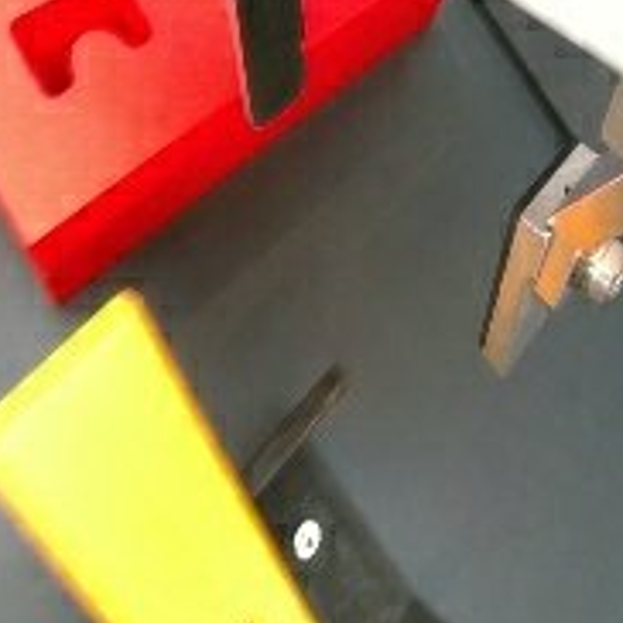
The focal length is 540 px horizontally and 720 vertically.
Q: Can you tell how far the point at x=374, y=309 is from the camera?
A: 25.3 centimetres
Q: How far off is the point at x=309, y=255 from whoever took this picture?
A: 25.2 centimetres
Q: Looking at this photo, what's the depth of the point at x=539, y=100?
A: 31.0 centimetres
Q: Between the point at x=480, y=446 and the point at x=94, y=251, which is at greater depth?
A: the point at x=480, y=446
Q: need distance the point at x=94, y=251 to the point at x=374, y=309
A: 12.2 centimetres
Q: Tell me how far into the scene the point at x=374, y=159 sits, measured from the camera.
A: 27.2 centimetres
